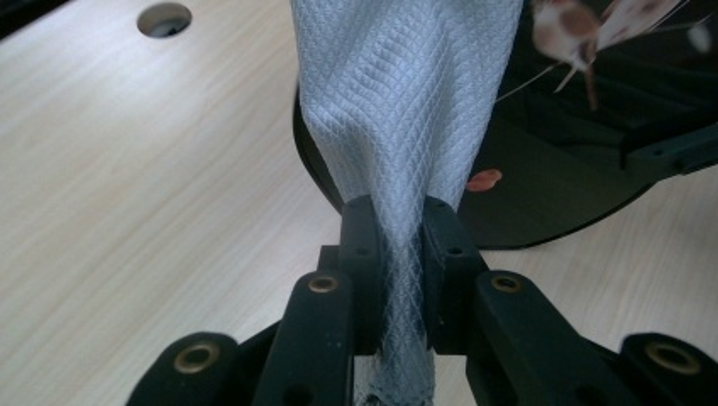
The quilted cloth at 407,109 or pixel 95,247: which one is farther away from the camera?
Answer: pixel 95,247
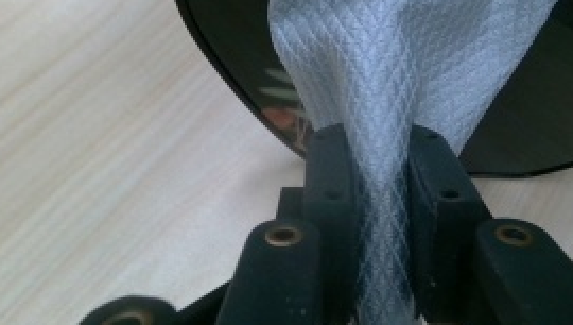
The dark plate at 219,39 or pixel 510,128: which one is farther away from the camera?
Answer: pixel 510,128
